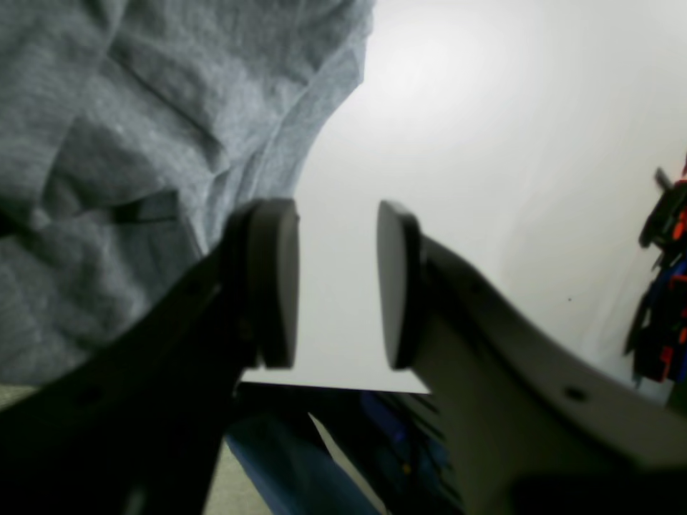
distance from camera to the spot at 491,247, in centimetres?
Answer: Looks like 34.2 cm.
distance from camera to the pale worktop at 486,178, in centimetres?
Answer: Looks like 31.5 cm.
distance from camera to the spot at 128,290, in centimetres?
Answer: Looks like 17.9 cm.
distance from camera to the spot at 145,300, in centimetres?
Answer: Looks like 18.4 cm.
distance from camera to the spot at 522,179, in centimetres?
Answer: Looks like 34.2 cm.
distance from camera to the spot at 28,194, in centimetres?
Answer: Looks like 13.2 cm.
